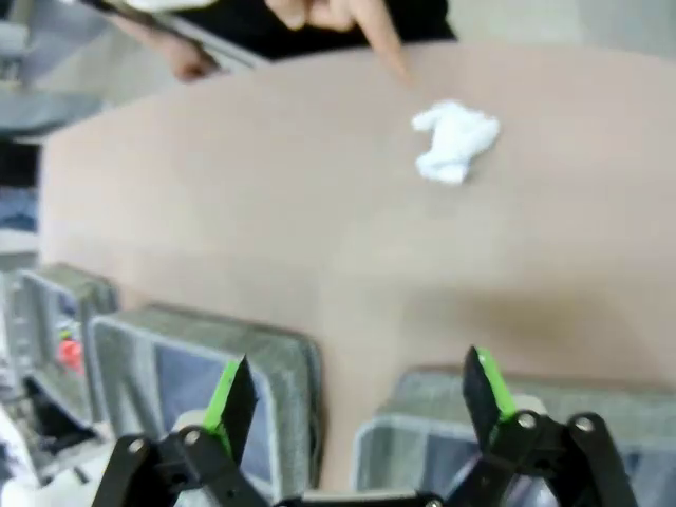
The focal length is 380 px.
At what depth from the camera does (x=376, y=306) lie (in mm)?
339

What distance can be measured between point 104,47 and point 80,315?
255.7cm

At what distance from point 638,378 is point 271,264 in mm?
357

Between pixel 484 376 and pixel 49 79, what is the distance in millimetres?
3944

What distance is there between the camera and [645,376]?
232 millimetres

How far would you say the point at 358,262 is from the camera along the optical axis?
0.344 meters

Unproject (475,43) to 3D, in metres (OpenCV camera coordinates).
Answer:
(0.118, -0.186, 0.279)

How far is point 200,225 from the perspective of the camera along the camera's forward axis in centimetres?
43.2

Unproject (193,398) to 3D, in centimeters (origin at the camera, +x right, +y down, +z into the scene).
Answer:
(-18.3, 17.3, 45.3)

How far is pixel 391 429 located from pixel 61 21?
4.087 m

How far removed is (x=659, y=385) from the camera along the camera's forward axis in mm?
225

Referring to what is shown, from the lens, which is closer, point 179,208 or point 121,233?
point 179,208

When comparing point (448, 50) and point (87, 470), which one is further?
point (87, 470)

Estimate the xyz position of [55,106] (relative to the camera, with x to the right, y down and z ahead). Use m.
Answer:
(-1.598, -0.890, 1.655)

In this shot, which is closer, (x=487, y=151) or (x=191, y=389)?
(x=487, y=151)

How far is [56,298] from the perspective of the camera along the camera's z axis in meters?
0.635

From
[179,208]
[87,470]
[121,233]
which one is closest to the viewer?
[179,208]

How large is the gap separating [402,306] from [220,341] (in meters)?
0.171

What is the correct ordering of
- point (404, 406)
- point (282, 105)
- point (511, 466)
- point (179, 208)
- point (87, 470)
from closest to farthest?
point (511, 466)
point (404, 406)
point (282, 105)
point (179, 208)
point (87, 470)

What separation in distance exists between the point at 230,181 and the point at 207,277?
4.48 inches

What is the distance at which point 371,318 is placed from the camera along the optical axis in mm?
342

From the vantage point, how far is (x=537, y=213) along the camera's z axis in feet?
0.891

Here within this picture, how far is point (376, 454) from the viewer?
11.51 inches
